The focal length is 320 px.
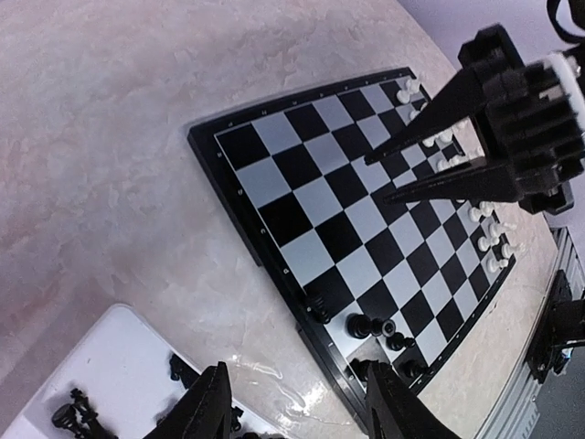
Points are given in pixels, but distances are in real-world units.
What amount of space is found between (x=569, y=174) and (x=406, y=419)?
13.5 cm

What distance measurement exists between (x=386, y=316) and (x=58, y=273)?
0.805 ft

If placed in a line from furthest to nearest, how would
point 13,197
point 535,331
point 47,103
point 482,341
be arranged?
point 535,331 > point 482,341 > point 47,103 > point 13,197

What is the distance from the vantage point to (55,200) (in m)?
0.186

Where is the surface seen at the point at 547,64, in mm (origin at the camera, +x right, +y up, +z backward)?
(118, 72, -105)

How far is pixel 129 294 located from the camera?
7.57 inches

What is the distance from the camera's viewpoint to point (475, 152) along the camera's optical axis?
385 millimetres

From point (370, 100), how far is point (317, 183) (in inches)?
4.75

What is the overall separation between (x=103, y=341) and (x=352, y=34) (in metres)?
0.408

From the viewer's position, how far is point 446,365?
0.276 metres

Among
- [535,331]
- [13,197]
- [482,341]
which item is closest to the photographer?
[13,197]

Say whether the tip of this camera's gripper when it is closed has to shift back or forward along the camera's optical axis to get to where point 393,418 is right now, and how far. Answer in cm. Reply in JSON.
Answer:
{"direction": "back", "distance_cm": 2.6}

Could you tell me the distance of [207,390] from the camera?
7.7 centimetres

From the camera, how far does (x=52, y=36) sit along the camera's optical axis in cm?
20.7

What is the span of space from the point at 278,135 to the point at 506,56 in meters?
0.175

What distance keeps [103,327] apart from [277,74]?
260 mm

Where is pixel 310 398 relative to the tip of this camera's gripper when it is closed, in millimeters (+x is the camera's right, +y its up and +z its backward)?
(11, -84, -125)

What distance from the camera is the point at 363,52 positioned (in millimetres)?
349

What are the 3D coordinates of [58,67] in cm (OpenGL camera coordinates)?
(-20.3, 13.2, -20.6)

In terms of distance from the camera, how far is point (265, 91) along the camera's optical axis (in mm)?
277

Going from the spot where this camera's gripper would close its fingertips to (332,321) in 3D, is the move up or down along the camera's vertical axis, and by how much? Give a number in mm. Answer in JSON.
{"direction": "down", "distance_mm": 22}

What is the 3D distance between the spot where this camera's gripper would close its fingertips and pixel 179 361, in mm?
125

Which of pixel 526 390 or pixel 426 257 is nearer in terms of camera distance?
pixel 426 257

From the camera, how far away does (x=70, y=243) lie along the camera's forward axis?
0.184 meters

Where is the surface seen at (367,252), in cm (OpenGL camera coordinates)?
(5.9, -2.6, -25.2)

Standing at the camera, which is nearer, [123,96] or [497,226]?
[123,96]
